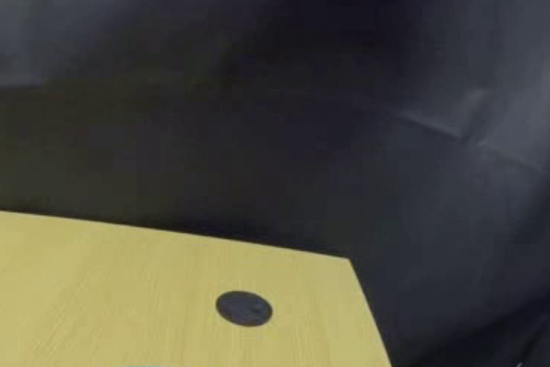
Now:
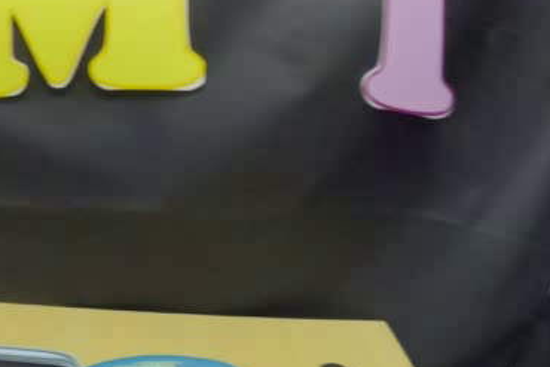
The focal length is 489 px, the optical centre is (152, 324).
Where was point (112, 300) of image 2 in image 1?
[4, 197]
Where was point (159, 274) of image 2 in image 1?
[50, 165]
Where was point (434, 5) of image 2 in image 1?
out of view
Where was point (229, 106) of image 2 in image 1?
out of view
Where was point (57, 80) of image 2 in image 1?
out of view
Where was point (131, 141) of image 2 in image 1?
[16, 20]
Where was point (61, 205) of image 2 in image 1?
out of view
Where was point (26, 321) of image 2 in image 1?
out of view
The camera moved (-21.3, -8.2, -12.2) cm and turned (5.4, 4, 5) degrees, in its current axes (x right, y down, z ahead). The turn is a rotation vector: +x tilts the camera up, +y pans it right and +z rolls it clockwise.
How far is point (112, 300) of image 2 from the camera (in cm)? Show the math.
In image 1: (4, 197)
Lens distortion: too large to triangulate
Depth by eye ≈ 79.0 cm
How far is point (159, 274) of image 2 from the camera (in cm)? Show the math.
In image 1: (50, 165)
Lens distortion: too large to triangulate
Depth by eye ≈ 75.5 cm
